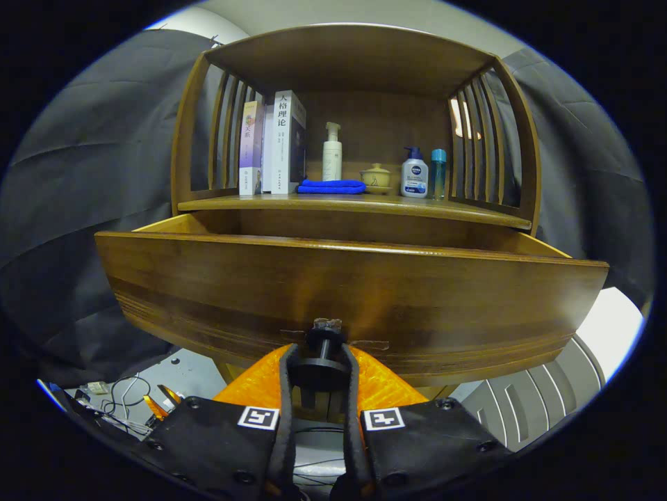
depth of the drawer at pixel [355, 292]
a. 0.424 m
b. 0.237 m
c. 0.133 m
c.

Now find how far the drawer at pixel [355, 292] is from the folded blue cloth at pixel [331, 186].
a. 0.670 m
b. 0.102 m
c. 0.358 m
d. 0.191 m
c.

Which is farther out, the countertop at pixel [355, 204] or the small lidded pot at pixel [376, 177]?
a. the countertop
b. the small lidded pot
b.

Camera distance of the white pump bottle at pixel [332, 153]?
a. 0.239 m
b. 0.478 m
b.

From the camera's point of view, how much farther is the cabinet at pixel [355, 125] than the folded blue cloth at pixel [331, 186]?
a. 0.045 m
b. 0.064 m
c. 0.031 m
d. 0.092 m
d.

the depth at point [274, 360]?
a. 0.506 m
b. 0.240 m
c. 0.114 m
d. 0.054 m
c.

Guess how far point [401, 315] is from the lens.
a. 0.629 m
b. 0.135 m
c. 0.063 m
d. 0.292 m
b.

